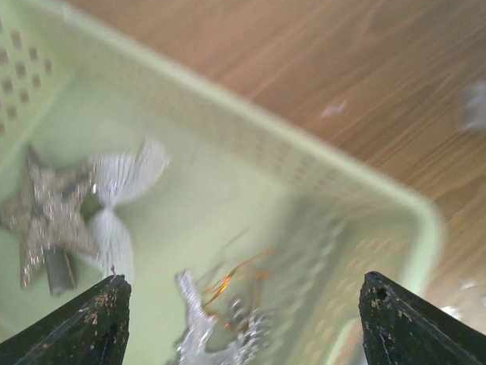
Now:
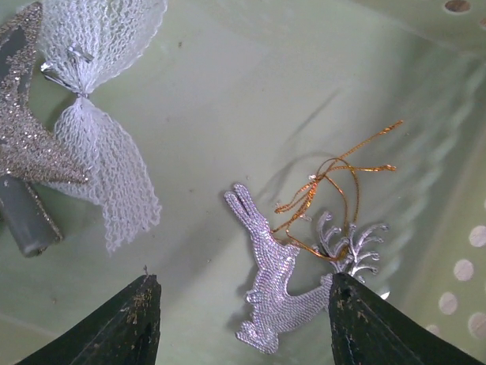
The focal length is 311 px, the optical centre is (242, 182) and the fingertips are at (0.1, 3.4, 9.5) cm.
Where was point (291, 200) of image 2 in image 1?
[214, 284]
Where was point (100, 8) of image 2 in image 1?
[130, 163]
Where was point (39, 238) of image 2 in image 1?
[62, 285]
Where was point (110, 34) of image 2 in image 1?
[131, 177]
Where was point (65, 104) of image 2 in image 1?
[99, 211]
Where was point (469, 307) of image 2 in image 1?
out of view
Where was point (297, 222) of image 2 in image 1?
[218, 302]
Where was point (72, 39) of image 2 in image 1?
[111, 177]
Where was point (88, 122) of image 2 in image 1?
[108, 223]
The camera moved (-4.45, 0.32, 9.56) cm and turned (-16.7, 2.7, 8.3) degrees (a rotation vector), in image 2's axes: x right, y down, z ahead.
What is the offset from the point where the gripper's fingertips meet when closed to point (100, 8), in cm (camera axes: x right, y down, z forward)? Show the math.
Match in image 1: (130, 163)
Lens distortion: small
Corrected for the turn = (130, 163) rotated by (16.7, -2.7, -8.3) degrees = (98, 86)
Shift in y = 86 - 8 = 78 px
Pixels from centre = 86 - 182 = -96 px
Depth = (focal length * move down - pixels from centre * move ahead) / shift = (311 * 0.32 - (-96) * 9.56) / 78 = (99.52 - (-917.76)) / 78 = 1017.28 / 78 = 13.0 cm
Right of the camera = (x - centre x) * depth / focal length = (100 - 242) * 13.0 / 311 = -5.9 cm
Down from the camera = (y - centre y) * depth / focal length = (8 - 182) * 13.0 / 311 = -7.3 cm
Offset = (right, down, depth) - fingertips = (-5.9, -7.3, 13.0) - (0.1, 3.4, 9.5) = (-6.0, -10.7, 3.5) cm
Between the fingers? no
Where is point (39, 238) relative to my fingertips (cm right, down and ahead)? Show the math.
Match in image 1: (62, 285)
Lens distortion: small
Corrected for the turn = (62, 285) rotated by (16.7, -2.7, -8.3) degrees = (64, 217)
Shift in x = 64 - 39 = 25 px
Pixels from centre = 64 - 242 = -178 px
Depth = (focal length * move right - pixels from centre * move ahead) / shift = (311 * (-4.45) - (-178) * 9.56) / 25 = (-1383.95 - (-1701.68)) / 25 = 317.73 / 25 = 12.7 cm
Right of the camera: about -8.4 cm
Down from the camera: about 2.4 cm
Offset = (right, down, depth) - fingertips = (-8.4, 2.4, 12.7) - (0.1, 3.4, 9.5) = (-8.5, -1.0, 3.2) cm
Between the fingers? no
